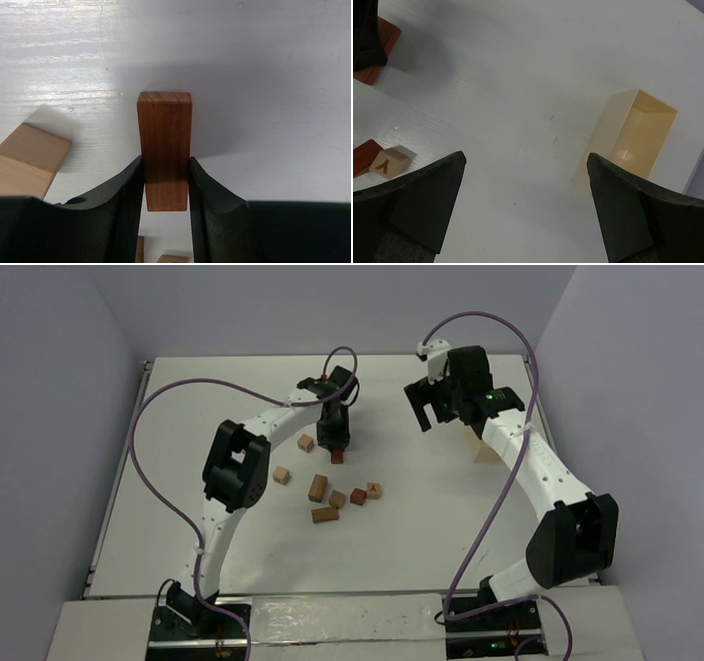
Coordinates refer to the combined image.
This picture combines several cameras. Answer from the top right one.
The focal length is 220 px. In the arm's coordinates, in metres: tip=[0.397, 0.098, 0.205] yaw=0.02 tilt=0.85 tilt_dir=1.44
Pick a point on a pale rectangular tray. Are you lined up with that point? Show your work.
Pale rectangular tray: pixel (634, 137)
Going straight down, the gripper lands at: (510, 138)
Error right in the picture ≈ 0.211 m
Error up in the picture ≈ -0.001 m
Picture right, in the arm's axes = (cos(yaw), sin(yaw)) = (cos(0.02), sin(0.02)) = (1.000, 0.020)
Picture up, in the arm's axes = (-sin(yaw), cos(yaw)) = (-0.020, 1.000)
Move = error right · picture right + error up · picture up = 0.211 · (1.000, 0.020) + (-0.001) · (-0.020, 1.000) = (0.211, 0.003) m
New position = tip + move = (0.397, 0.098) + (0.211, 0.003) = (0.608, 0.101) m
Distance to move = √(0.211² + 0.003²) = 0.211 m
Lined up (within 0.02 m)? 0.211 ≥ 0.02, so no
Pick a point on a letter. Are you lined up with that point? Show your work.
Letter: pixel (387, 163)
Going straight down, the gripper lands at: (510, 138)
Error right in the picture ≈ -0.168 m
Error up in the picture ≈ -0.030 m
Picture right, in the arm's axes = (cos(yaw), sin(yaw)) = (cos(0.02), sin(0.02)) = (1.000, 0.020)
Picture up, in the arm's axes = (-sin(yaw), cos(yaw)) = (-0.020, 1.000)
Move = error right · picture right + error up · picture up = -0.168 · (1.000, 0.020) + (-0.030) · (-0.020, 1.000) = (-0.167, -0.033) m
New position = tip + move = (0.397, 0.098) + (-0.167, -0.033) = (0.230, 0.065) m
Distance to move = √((-0.167)² + (-0.033)²) = 0.170 m
Lined up (within 0.02 m)? 0.170 ≥ 0.02, so no
